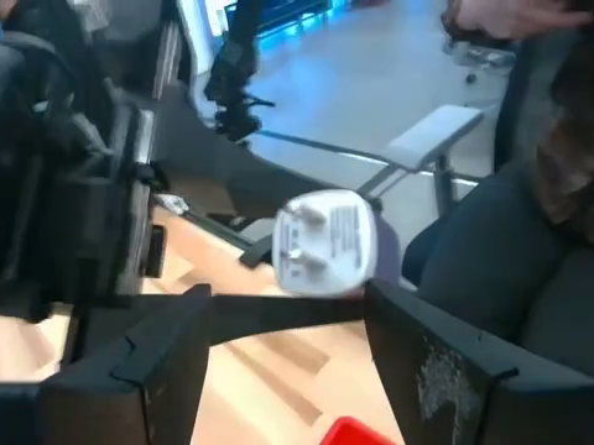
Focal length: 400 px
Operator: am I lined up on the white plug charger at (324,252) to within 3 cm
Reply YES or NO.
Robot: YES
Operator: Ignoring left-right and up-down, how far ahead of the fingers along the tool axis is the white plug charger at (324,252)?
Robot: 0.6 cm
